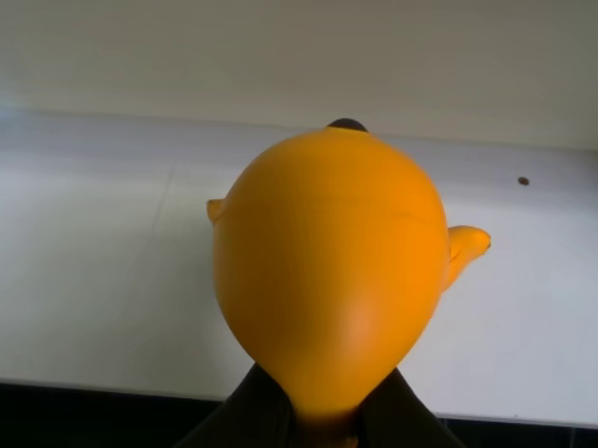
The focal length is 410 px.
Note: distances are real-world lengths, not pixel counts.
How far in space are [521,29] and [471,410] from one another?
0.218 metres

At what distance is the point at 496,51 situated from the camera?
0.251m

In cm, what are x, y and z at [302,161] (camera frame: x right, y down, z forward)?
(0.1, -1.2, 7.6)

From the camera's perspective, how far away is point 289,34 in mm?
254

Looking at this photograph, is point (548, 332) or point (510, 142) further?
point (510, 142)

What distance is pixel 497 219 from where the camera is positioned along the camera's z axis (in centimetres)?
27.1

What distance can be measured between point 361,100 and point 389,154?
0.731ft

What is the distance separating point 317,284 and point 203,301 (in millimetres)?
177

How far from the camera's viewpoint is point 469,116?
0.293 metres

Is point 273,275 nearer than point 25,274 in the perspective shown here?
Yes

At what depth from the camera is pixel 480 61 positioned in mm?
257

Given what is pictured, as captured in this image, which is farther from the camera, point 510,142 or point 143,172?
point 510,142

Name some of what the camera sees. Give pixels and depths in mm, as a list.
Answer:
- orange duck (332, 286): 67 mm

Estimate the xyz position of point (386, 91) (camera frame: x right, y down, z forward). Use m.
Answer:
(0.061, -0.093, 0.281)

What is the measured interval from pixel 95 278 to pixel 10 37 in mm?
176

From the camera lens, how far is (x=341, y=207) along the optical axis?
7.1 centimetres

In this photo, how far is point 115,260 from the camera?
9.68 inches

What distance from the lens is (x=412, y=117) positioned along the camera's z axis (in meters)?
0.298
